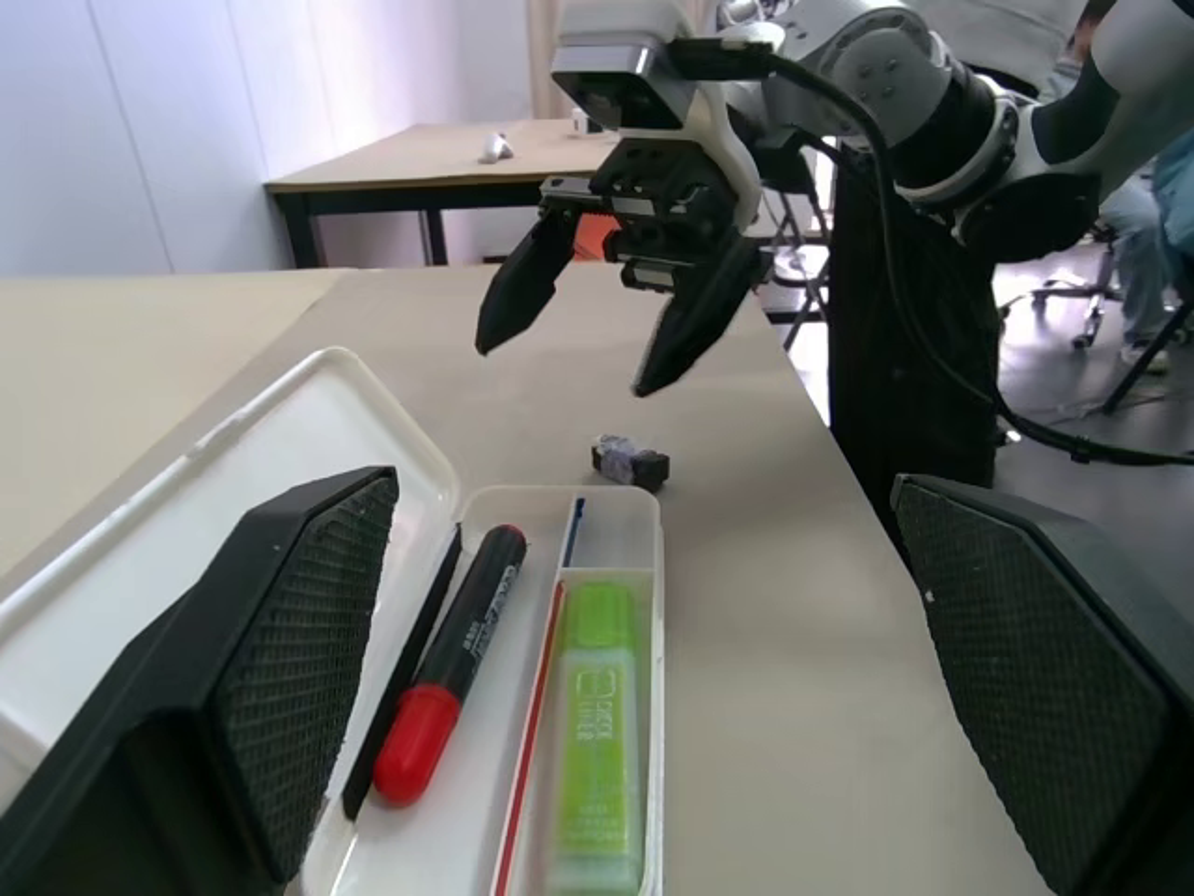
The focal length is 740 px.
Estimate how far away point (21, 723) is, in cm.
15.3
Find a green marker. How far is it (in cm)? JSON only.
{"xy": [599, 811], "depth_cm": 19.0}
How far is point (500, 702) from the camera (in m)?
0.24
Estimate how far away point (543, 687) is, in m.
0.24
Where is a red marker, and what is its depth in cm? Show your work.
Location: (430, 708)
Opposite edges: (427, 653), (474, 675)
Size in the image = √((474 − 427)² + (675 − 653)²) = 52 px
Real size ≈ 1.6 cm
Distance from the camera = focal length × real size / size in the image = 740 × 1.6 / 52 = 22.8 cm
